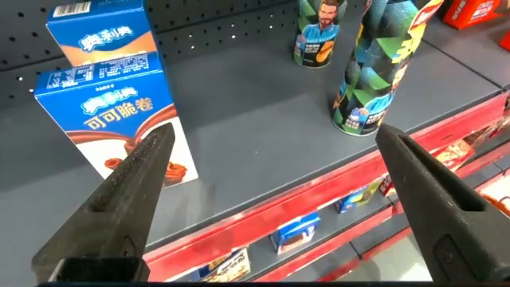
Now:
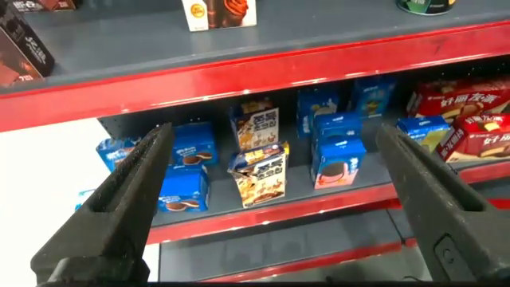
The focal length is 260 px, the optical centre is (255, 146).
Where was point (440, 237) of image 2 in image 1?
on the gripper
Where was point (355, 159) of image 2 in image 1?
[312, 227]
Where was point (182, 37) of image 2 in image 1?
hidden
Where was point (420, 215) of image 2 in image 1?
on the gripper
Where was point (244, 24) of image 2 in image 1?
[185, 180]
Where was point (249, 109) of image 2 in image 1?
hidden
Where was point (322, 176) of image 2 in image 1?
[283, 246]
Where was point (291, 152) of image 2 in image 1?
hidden
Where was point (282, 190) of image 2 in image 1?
[247, 269]
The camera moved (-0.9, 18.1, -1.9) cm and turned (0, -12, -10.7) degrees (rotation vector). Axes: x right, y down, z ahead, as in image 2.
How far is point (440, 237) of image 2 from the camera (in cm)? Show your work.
In image 1: it moves with the camera, so can't triangulate
Depth ≈ 8.2 cm
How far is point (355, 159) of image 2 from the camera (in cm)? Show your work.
In image 1: (312, 227)
Lens distortion: small
Corrected for the turn = (312, 227) rotated by (0, 12, 10.7) degrees = (355, 247)
Parallax in y = 247 - 159 = 88 px
Pixels from centre = 247 - 146 = 101 px
Depth = (focal length * move down - pixels from centre * move ahead) / parallax = (260 * 18.1 - 101 * (-1.9)) / 88 = (4706 - (-191.9)) / 88 = 4897.9 / 88 = 55.7 cm
